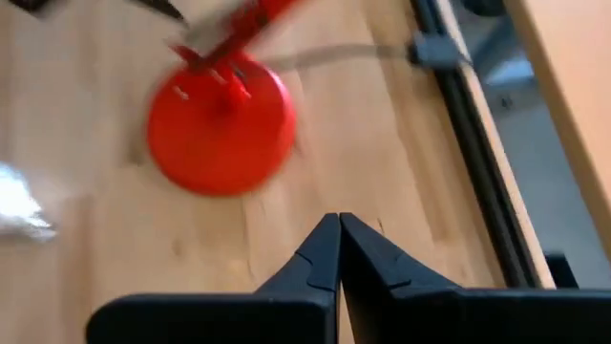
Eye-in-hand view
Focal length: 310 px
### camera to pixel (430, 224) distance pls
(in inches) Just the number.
11.3

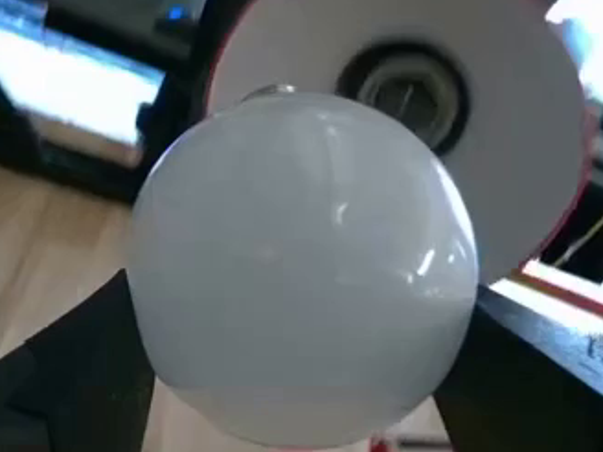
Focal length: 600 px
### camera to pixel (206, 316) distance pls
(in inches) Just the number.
3.2

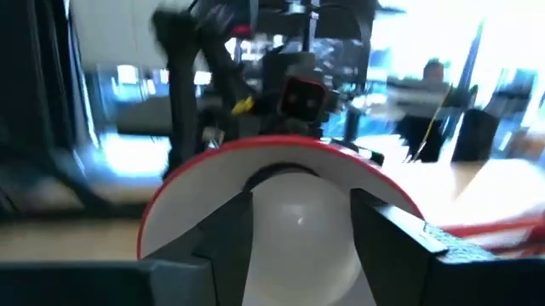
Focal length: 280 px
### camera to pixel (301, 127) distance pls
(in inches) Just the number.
10.9

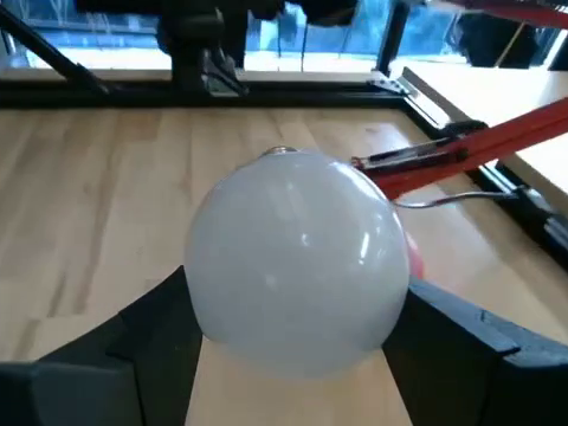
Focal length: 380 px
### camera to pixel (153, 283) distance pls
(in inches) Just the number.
12.7

